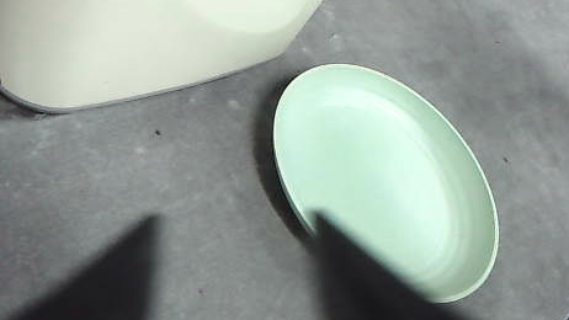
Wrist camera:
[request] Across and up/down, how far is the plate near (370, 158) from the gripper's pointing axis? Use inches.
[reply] right: 4.3 in and down: 5.6 in
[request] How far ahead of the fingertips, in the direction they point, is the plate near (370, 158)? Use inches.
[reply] around 12.2 in
